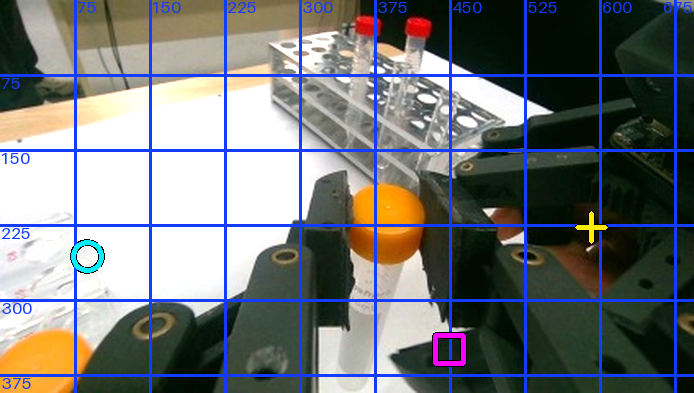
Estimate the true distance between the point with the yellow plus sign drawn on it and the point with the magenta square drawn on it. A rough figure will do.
4 inches
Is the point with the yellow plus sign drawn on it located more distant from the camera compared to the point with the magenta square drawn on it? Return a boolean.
true
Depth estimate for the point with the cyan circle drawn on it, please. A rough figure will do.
7 inches from the camera.
